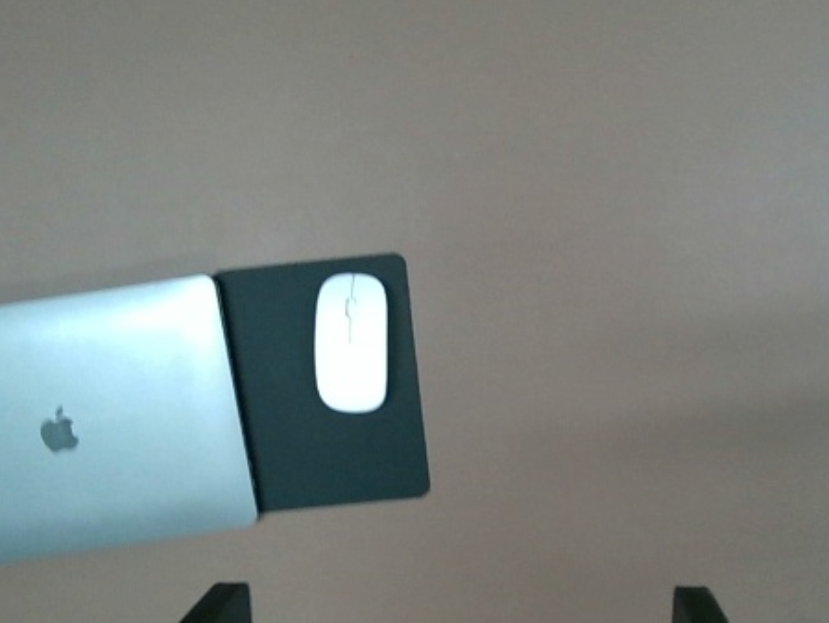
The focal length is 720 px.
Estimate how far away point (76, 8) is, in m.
0.569
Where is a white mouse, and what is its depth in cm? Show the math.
Location: (349, 305)
Edges: (350, 274), (350, 413)
Apparent size = 413 - 274 = 139 px
Real size: about 11.5 cm
Distance = focal length * real size / apparent size = 720 * 11.5 / 139 = 59.6 cm
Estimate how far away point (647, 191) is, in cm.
59.7
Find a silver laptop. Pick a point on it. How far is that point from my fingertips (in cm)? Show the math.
Where the fingertips would meet: at (461, 622), depth: about 16.4 cm
Silver laptop: at (76, 426), depth: about 59.1 cm
Ahead = object depth - fingertip depth = 59.1 - 16.4 = 42.7 cm
Right of the fingertips: about -34.7 cm
Down from the fingertips: about 0.0 cm
Total distance = sqrt(ahead^2 + right^2 + down^2) = sqrt(42.7^2 + (-34.7)^2 + 0.0^2) = 55.0 cm
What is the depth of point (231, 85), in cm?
57.8
